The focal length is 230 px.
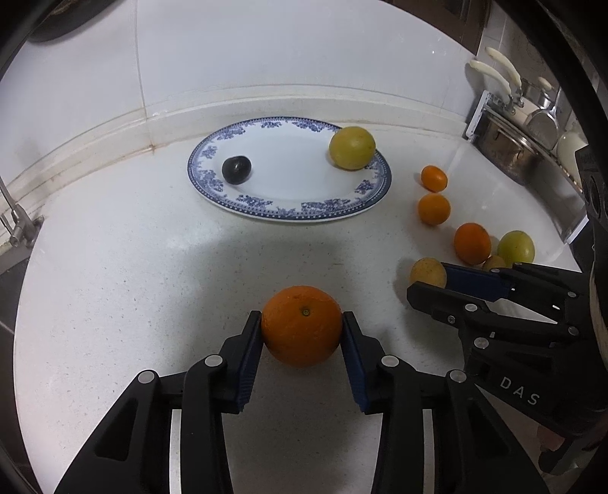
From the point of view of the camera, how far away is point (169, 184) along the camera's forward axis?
0.673 feet

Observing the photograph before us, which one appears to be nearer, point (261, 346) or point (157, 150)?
point (261, 346)

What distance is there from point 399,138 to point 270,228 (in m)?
0.312

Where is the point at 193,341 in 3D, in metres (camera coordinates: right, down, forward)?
(-0.064, 0.049, 0.122)

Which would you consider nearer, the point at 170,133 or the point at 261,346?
the point at 261,346

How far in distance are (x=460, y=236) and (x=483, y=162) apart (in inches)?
15.83

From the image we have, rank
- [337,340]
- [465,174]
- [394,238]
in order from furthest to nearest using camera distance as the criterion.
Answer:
1. [465,174]
2. [394,238]
3. [337,340]

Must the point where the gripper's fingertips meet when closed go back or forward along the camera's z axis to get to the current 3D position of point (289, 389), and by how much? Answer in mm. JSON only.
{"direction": "back", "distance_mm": 18}

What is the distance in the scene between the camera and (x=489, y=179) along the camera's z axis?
1.076 ft

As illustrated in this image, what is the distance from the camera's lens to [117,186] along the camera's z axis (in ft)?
0.657

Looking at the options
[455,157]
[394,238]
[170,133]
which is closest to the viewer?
[394,238]

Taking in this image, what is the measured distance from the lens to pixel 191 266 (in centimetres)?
15.2

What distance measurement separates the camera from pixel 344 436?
0.321 ft

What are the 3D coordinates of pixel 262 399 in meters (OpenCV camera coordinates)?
(-0.021, 0.076, 0.108)

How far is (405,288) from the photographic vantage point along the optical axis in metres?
0.160

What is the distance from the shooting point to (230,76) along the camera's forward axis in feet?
0.767

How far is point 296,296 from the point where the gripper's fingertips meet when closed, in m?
0.033

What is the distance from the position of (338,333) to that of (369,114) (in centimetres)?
39.4

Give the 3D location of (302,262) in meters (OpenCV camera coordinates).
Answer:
(0.001, 0.003, 0.164)

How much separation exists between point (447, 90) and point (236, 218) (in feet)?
1.786

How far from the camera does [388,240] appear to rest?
0.186 m

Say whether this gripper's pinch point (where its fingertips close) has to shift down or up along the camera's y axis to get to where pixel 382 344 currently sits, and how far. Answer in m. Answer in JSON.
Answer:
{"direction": "down", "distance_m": 0.019}

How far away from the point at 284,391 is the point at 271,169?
20.0 centimetres

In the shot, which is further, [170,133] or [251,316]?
[170,133]

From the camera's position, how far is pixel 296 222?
7.33 inches

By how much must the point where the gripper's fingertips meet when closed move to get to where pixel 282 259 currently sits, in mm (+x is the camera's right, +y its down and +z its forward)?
(-13, -34, 33)

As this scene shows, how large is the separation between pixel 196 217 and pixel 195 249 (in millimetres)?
36
